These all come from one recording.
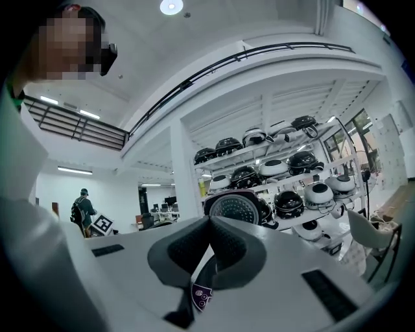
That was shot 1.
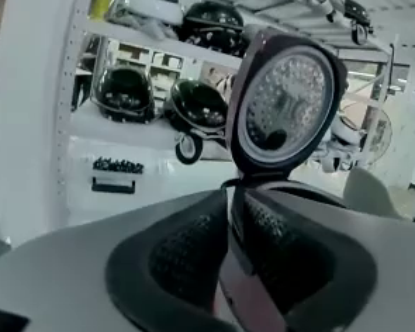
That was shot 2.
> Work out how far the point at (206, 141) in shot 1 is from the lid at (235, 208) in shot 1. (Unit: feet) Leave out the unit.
8.4
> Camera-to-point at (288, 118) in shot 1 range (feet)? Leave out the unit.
6.9
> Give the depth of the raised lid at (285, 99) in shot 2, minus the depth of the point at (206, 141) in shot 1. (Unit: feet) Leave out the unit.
-8.0
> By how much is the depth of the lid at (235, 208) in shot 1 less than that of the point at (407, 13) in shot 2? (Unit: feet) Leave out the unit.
4.0
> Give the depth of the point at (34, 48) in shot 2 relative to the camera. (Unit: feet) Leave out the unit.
1.8
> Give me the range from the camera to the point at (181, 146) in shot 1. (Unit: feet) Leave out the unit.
4.2
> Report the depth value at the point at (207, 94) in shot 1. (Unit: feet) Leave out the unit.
4.0
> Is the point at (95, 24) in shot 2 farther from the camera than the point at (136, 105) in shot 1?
no
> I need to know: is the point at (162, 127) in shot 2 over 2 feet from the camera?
yes
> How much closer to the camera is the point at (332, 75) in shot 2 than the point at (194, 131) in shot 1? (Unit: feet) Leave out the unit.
6.1
